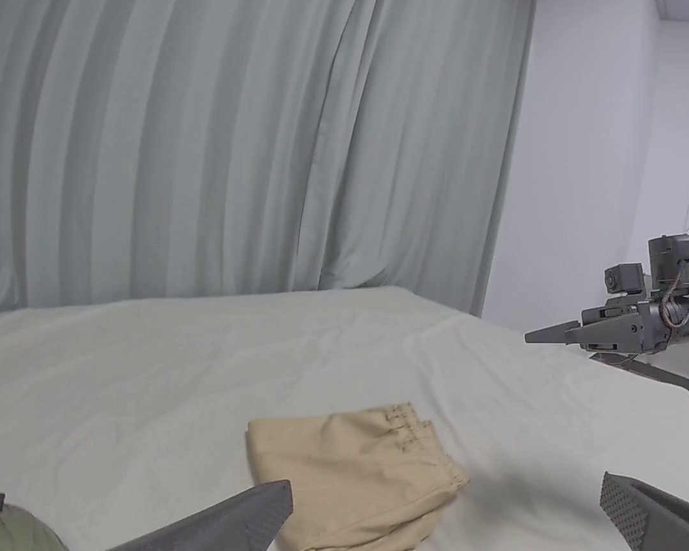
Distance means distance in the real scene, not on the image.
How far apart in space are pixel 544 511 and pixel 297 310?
965 mm

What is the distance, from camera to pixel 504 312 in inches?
83.34

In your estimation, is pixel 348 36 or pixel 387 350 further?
pixel 348 36

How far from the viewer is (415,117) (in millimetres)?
1554

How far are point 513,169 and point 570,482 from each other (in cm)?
212.2

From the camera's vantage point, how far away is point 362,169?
4.833 feet

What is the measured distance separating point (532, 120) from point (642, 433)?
2.124 m

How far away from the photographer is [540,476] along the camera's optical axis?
1.279ft

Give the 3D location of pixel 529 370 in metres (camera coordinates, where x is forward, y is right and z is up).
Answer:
(0.801, 0.506, -0.261)

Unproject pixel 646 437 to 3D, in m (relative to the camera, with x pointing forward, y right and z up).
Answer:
(0.457, 0.621, -0.339)

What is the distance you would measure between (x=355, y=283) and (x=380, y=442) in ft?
3.914

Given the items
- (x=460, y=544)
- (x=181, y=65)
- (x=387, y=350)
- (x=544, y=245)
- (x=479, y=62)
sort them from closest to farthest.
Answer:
(x=460, y=544), (x=387, y=350), (x=181, y=65), (x=479, y=62), (x=544, y=245)

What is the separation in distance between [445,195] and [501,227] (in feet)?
1.983

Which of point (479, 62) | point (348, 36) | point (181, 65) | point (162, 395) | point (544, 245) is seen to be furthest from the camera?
point (544, 245)

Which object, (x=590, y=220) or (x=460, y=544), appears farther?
(x=590, y=220)

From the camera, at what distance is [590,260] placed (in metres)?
1.762

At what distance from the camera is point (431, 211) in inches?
70.00

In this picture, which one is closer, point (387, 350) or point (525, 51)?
point (387, 350)

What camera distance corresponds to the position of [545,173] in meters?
1.905

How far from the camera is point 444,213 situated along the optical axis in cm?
182.0

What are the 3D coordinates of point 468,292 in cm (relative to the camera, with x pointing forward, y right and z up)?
(210.7, 81.5, -10.6)

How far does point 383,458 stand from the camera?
0.384 meters

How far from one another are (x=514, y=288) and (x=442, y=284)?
56.6 cm
